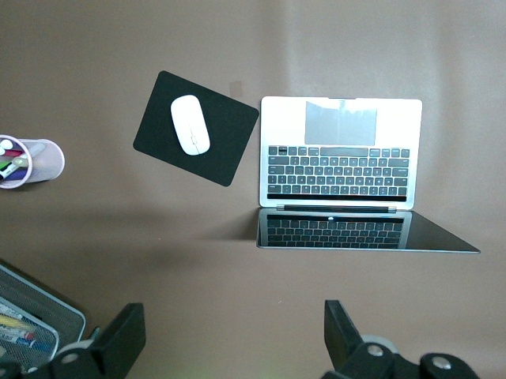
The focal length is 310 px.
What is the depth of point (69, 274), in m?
0.632
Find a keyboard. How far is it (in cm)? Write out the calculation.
Pixel: (303, 171)
Edges: (268, 172), (408, 174)
Apparent size = sqrt((408 - 268)^2 + (174 - 172)^2) = 140 px
True size ≈ 27.0 cm
Distance = focal length * true size / apparent size = 310 * 27.0 / 140 = 59.8 cm
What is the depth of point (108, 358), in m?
0.115
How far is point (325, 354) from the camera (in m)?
0.642
